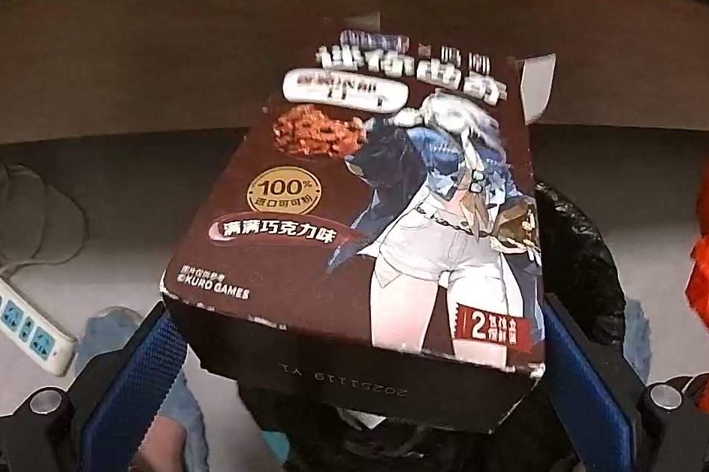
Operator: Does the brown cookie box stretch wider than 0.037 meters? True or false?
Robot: true
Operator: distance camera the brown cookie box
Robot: 0.106 meters
